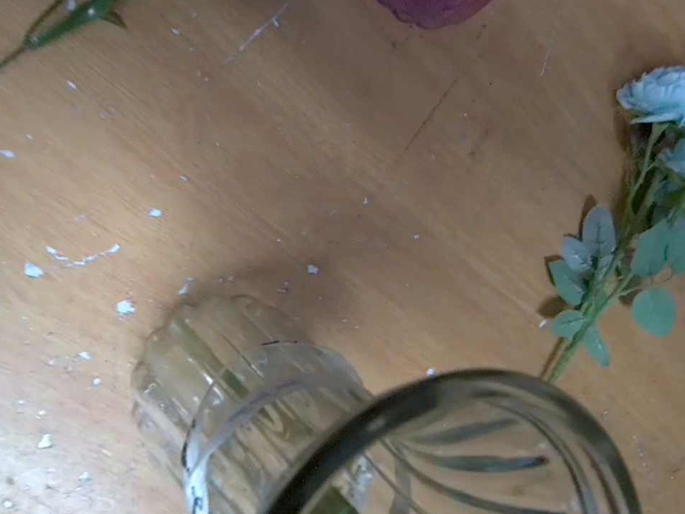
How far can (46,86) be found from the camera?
0.23 m

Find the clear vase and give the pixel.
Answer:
(242, 391)

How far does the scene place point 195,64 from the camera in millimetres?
271

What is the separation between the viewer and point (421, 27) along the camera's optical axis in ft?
1.14

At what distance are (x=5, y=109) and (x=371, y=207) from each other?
219 millimetres

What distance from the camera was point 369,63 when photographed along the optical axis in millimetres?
329

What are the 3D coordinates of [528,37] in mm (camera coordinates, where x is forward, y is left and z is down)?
(397, -132, -149)

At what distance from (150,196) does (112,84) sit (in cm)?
5.8

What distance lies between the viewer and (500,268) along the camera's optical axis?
0.39 metres

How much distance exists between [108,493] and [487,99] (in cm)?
35.3

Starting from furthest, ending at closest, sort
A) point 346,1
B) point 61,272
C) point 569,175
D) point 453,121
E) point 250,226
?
point 569,175, point 453,121, point 346,1, point 250,226, point 61,272

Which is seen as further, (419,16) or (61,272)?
(419,16)

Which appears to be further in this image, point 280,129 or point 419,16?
point 419,16

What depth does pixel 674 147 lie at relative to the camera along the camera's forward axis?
17.12 inches

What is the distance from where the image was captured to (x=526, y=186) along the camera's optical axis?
0.40m

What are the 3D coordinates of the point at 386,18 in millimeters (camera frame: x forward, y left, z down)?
(335, -25, -144)

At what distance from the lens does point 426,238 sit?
0.35 m

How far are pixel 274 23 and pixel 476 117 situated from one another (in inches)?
6.32
